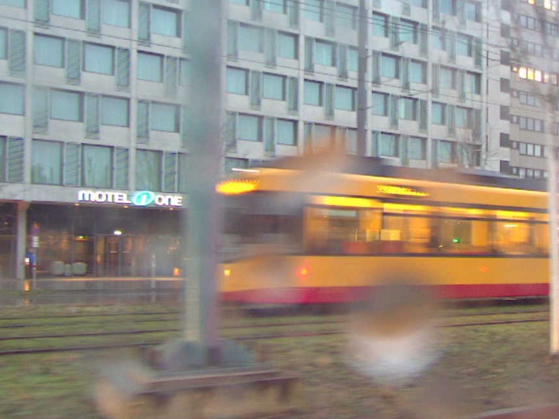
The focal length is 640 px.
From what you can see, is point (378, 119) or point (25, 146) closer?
point (25, 146)

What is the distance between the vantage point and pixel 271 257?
43.9 ft

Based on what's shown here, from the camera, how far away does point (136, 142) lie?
38.1 m

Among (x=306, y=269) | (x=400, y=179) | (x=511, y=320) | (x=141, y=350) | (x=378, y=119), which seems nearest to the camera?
(x=141, y=350)

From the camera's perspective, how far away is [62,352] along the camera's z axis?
789cm

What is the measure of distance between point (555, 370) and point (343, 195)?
24.3ft

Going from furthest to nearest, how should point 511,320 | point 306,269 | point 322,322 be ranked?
point 306,269, point 511,320, point 322,322

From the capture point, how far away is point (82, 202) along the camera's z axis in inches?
1515

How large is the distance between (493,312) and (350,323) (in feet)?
11.8

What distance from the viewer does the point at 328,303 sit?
15.0 metres

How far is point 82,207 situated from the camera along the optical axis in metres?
38.6

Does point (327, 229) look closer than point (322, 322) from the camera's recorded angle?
No

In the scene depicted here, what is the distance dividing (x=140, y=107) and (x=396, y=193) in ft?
87.5

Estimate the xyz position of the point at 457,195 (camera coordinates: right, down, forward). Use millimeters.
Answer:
(4391, -324, 15758)

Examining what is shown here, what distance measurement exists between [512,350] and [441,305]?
256 inches

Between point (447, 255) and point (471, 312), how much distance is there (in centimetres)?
223

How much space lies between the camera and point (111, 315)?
40.2ft

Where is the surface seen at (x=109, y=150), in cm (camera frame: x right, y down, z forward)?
(-986, -324, 3750)

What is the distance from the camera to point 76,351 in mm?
7913

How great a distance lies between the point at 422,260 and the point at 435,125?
3676 centimetres

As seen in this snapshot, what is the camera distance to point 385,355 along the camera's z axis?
332 inches

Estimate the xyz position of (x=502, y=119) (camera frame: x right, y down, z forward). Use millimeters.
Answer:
(23352, -9020, 67089)

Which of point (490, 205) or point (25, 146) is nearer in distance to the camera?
point (490, 205)
